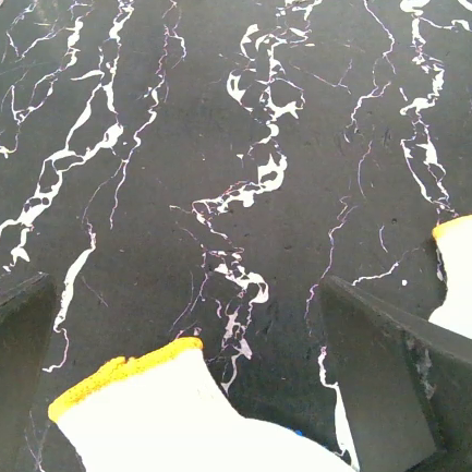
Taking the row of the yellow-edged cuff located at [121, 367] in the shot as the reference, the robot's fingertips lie above it.
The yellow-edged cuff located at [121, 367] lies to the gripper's left.
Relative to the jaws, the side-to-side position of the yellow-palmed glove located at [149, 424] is 0.6 in to the left.
